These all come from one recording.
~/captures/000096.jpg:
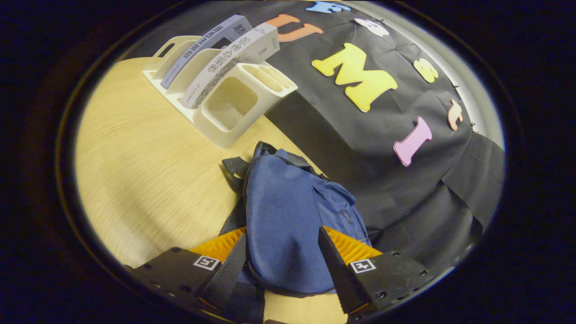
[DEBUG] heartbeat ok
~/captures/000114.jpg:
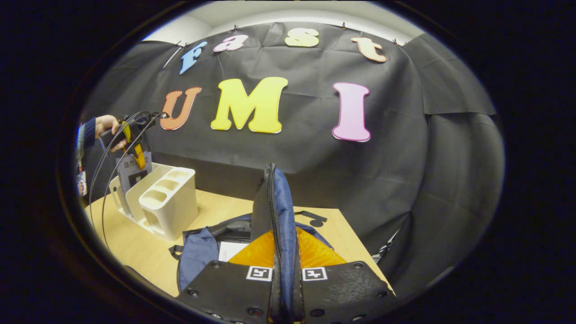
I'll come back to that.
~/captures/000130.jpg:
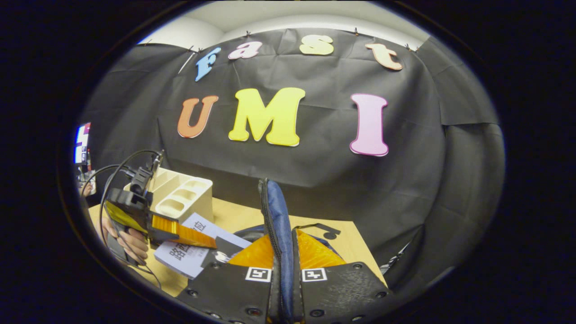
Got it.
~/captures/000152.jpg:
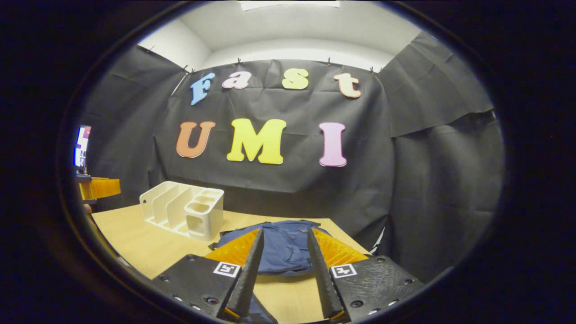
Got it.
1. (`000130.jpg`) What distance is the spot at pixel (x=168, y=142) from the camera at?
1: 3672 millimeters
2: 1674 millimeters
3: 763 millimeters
3
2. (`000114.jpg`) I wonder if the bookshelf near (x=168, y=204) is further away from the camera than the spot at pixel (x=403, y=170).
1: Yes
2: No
2
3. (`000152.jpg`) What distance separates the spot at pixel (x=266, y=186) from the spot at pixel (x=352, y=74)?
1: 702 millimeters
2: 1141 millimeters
2
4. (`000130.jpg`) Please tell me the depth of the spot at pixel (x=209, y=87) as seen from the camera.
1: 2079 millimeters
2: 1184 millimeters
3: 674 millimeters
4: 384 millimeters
3
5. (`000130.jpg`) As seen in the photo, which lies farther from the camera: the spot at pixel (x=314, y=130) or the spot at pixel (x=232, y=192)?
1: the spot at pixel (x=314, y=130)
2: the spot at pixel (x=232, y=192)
2
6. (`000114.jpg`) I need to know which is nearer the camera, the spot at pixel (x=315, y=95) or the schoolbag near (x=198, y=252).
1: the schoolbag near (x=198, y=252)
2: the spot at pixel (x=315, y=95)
1
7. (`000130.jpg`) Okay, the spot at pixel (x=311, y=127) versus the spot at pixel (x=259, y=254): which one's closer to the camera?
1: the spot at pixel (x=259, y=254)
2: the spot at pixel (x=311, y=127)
1
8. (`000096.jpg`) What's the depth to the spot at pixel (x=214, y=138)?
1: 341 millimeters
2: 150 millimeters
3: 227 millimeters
3
